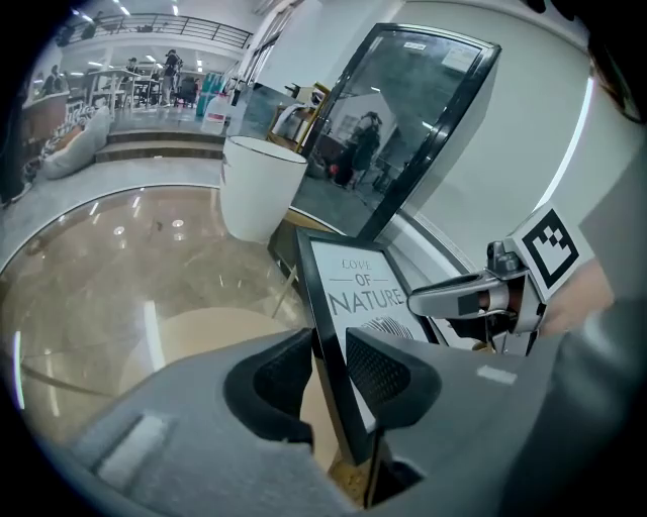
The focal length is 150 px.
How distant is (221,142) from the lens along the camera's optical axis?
138.6 centimetres

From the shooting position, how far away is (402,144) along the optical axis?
0.28m

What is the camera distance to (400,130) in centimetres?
27.4

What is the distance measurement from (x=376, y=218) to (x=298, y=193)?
0.999ft

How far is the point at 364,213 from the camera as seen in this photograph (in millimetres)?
385

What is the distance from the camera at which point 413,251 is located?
0.75 m

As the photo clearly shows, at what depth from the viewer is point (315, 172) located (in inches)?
17.93

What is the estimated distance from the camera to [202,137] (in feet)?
3.96

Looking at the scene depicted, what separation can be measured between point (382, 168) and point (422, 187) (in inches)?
4.27

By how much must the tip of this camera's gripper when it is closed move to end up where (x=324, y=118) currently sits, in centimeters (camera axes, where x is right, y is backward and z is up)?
(-1.4, -27.2, 47.4)

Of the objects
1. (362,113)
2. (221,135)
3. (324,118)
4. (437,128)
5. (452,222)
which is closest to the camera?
(437,128)

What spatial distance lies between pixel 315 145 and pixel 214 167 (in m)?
1.33

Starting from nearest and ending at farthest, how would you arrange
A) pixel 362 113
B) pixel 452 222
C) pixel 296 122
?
1. pixel 362 113
2. pixel 296 122
3. pixel 452 222

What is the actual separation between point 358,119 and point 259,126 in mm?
1089

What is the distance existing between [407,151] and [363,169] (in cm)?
11.7

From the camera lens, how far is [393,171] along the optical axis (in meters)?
0.31

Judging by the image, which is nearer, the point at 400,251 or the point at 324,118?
the point at 324,118

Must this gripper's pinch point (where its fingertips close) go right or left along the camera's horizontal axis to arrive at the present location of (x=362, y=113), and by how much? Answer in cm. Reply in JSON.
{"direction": "right", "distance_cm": 8.9}

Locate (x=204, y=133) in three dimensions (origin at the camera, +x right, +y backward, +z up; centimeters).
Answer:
(-140.5, -121.3, 140.4)

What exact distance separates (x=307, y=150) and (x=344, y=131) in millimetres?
144

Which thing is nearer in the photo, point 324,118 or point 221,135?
point 324,118

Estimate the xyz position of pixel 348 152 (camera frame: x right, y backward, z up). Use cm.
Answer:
(6.1, -37.3, 27.9)

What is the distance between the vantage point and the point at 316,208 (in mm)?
483

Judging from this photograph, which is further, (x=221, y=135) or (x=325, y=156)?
(x=221, y=135)

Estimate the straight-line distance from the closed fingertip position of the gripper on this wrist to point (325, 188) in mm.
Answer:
425

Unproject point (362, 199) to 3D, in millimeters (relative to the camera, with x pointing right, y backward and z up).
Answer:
(95, -381, 144)
